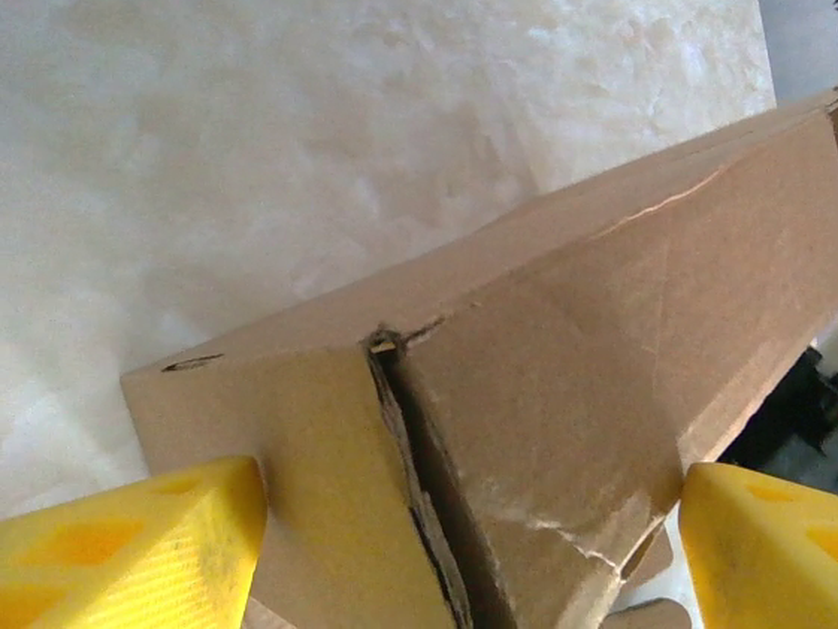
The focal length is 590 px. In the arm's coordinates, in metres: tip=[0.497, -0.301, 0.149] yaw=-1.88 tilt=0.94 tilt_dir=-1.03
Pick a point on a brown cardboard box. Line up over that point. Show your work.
Brown cardboard box: pixel (578, 351)
Going straight down, the gripper lands at: (473, 489)
Offset right in the picture ~ 0.001 m
Offset up in the picture ~ 0.021 m
Picture right, in the arm's axes = (cos(yaw), sin(yaw)) = (cos(-1.88), sin(-1.88)) = (-0.304, -0.953)
Picture up, in the arm's axes = (-sin(yaw), cos(yaw)) = (0.953, -0.304)
Move = offset right * picture right + offset up * picture up = 0.001 * (-0.304, -0.953) + 0.021 * (0.953, -0.304) = (0.020, -0.007) m
Goal = tip + move = (0.497, -0.301) + (0.020, -0.007) = (0.517, -0.308) m
Length of the move = sqrt(0.020**2 + (-0.007)**2) = 0.021 m
Lined up before the move (within 0.02 m)? 0.021 >= 0.02, so no
